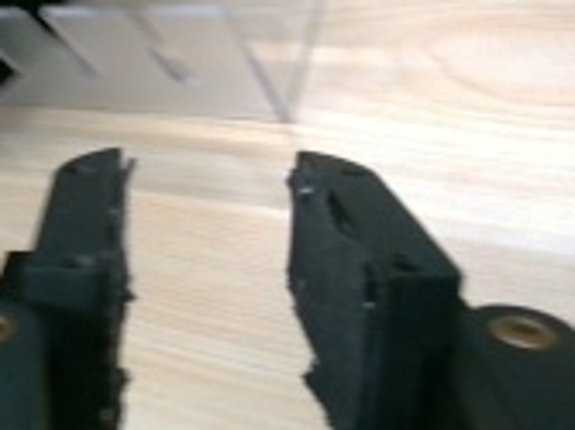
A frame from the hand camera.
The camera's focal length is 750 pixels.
pixel <463, 159> depth from viewpoint: 9.8 inches
pixel <108, 146> range from camera: 11.3 inches
Euclidean distance pixel <380, 393> to pixel <463, 159>: 6.9 inches
est. distance pixel <139, 115> to pixel <25, 29>: 2.5 inches
direct distance pixel <108, 146>–pixel <425, 180>: 4.7 inches
pixel <139, 115> z-depth: 11.3 inches
pixel <235, 328> depth value: 9.6 inches
farther item, pixel <380, 393> vs pixel <425, 180>: pixel <425, 180>
